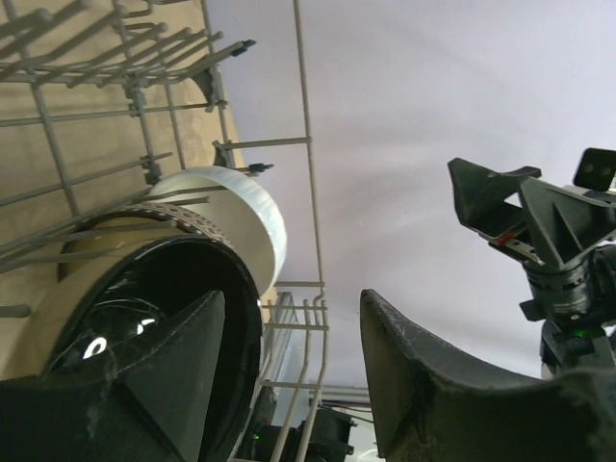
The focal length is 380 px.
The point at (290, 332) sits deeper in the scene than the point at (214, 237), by 22.1 inches.
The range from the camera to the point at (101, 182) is 12.0 inches.
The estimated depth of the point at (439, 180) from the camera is 23.9 inches.
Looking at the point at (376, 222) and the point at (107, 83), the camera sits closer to the point at (107, 83).
